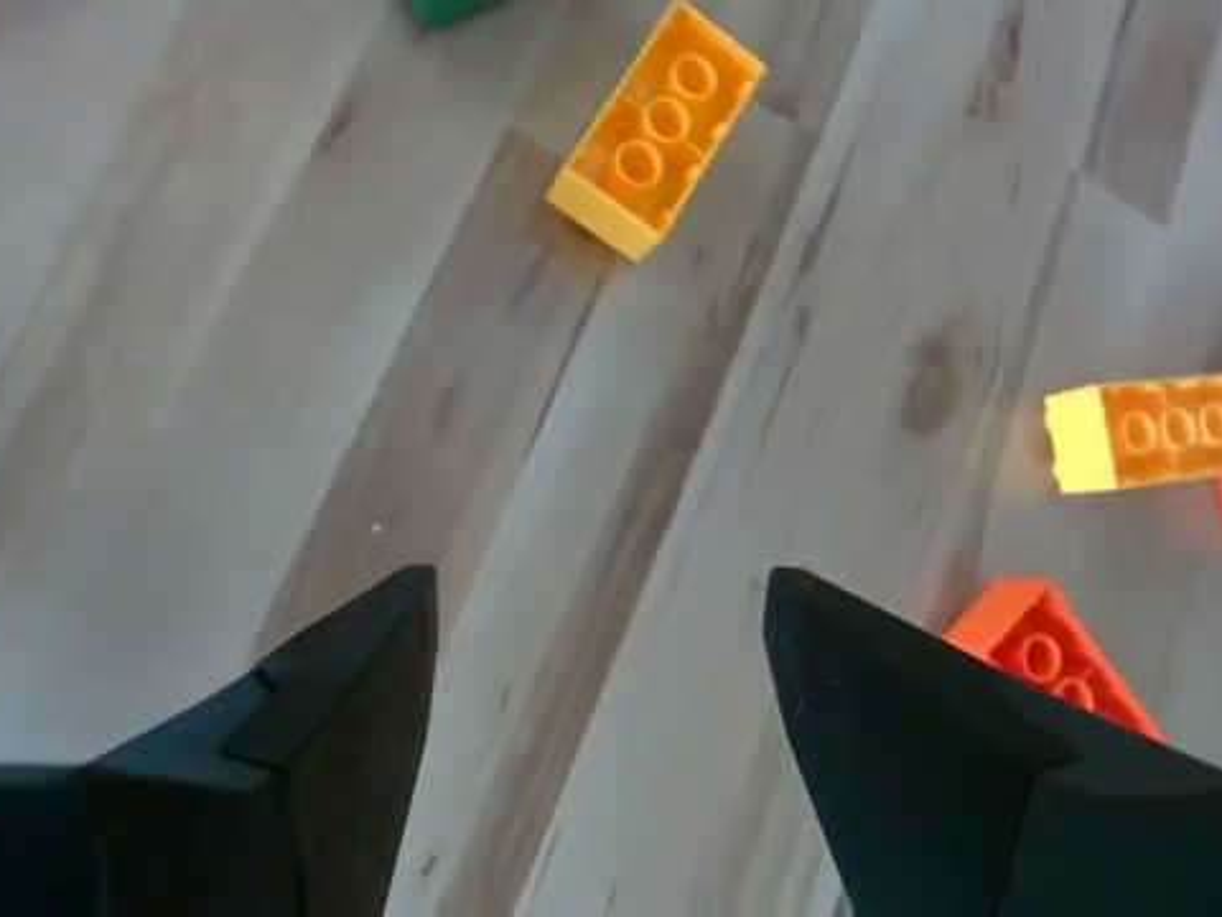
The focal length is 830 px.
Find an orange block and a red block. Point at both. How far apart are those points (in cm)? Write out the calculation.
Orange block: pixel (660, 128), depth ~ 22.7 cm
Red block: pixel (1045, 648), depth ~ 23.3 cm
Gap in the image plane ~ 18.2 cm
Depth gap = 23.3 - 22.7 = 0.6 cm
Straight-line distance = sqrt(gap in the image plane**2 + depth gap**2) = sqrt(18.2**2 + 0.6**2) = 18.2 cm
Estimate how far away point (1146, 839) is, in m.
0.05
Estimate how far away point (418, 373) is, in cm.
22.0
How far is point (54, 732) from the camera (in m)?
0.19
